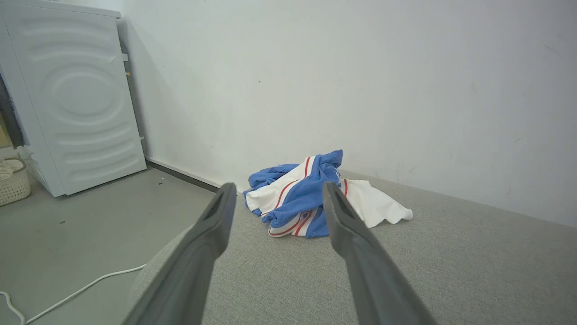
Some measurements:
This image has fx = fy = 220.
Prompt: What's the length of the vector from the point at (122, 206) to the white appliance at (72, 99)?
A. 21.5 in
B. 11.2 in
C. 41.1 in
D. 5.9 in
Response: A.

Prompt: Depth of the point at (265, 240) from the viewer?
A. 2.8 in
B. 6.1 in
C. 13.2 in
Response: C.

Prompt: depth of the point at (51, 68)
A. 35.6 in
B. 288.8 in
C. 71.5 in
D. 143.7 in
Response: A.

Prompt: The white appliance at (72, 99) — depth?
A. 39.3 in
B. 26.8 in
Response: A.

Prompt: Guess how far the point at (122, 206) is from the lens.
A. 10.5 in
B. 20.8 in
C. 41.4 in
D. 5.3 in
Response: C.

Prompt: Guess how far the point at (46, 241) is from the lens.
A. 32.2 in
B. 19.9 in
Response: A.

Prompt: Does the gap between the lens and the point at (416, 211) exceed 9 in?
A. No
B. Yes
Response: B.

